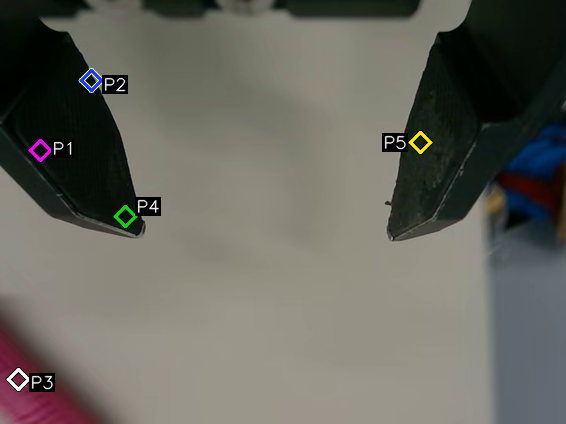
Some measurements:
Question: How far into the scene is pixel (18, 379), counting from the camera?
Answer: Pixel (18, 379) sits about 151 millimetres away.

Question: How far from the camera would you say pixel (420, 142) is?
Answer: 74 millimetres.

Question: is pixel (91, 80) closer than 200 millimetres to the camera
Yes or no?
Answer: Yes.

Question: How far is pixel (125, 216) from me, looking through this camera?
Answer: Roughly 90 millimetres.

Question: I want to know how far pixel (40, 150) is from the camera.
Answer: 61 millimetres.

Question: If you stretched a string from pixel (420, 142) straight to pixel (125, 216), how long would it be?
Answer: Close to 74 millimetres.

